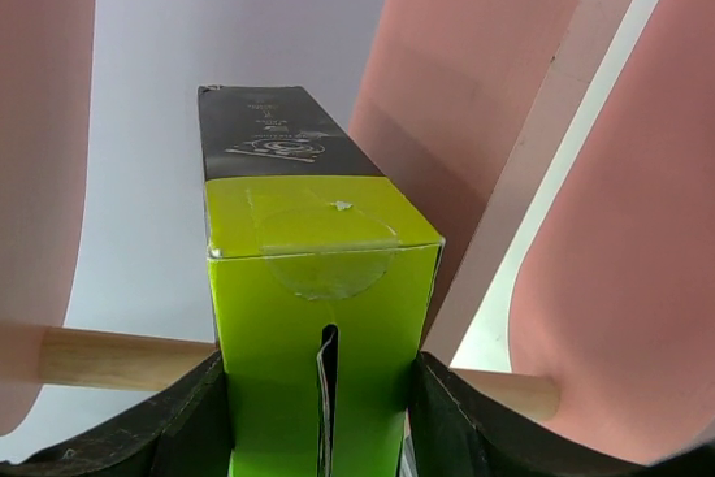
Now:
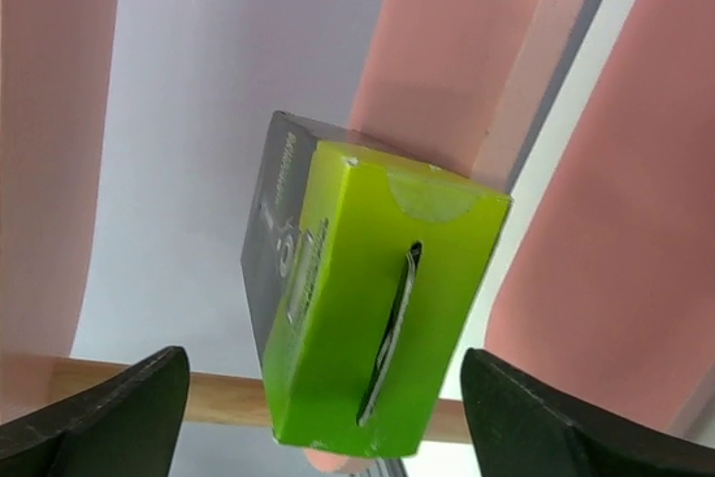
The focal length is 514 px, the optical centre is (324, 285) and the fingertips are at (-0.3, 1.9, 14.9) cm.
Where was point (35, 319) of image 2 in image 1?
[15, 286]
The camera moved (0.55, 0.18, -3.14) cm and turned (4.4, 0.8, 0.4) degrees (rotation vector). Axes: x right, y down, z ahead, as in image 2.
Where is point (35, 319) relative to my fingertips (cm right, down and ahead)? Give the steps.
Match in image 1: (15, 286)
Lens distortion: small
Corrected for the turn = (15, 286) rotated by (-4.4, -0.8, -0.4) degrees = (4, 328)
Shift in x = 4 - 35 = -31 px
Pixels from centre = 4 - 324 = -320 px
Depth = (focal length · move right - pixels from centre · move ahead) / shift = (514 · 0.55 - (-320) · (-3.14)) / (-31) = (282.7 - 1004.8) / (-31) = -722.1 / (-31) = 23.3 cm
Right of the camera = (x - centre x) · depth / focal length = (35 - 324) · 23.3 / 514 = -13.1 cm
Down from the camera = (y - centre y) · depth / focal length = (319 - 285) · 23.3 / 514 = 1.5 cm
Offset = (right, down, depth) - fingertips = (-13.1, 1.5, 23.3) - (-0.3, 1.9, 14.9) = (-12.8, -0.4, 8.4) cm
Between the fingers? no
